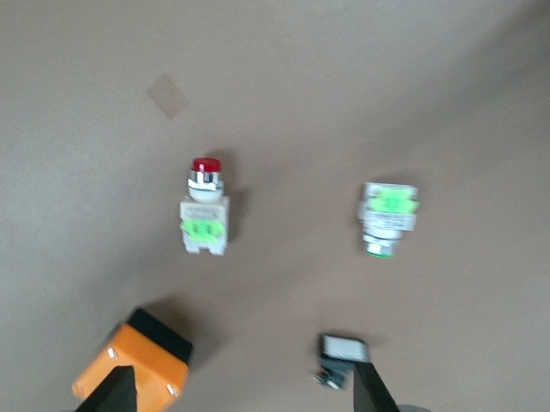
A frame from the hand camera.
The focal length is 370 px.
Need to align with the red button: what's my horizontal and vertical correction in cm? Answer in JSON. Positive means left and down.
=> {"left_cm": 4.5, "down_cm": -10.6}
What is the forward (approach-axis) distance from the jaw tips to the red button in cm? Answer in JSON.
=> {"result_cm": 14.7}
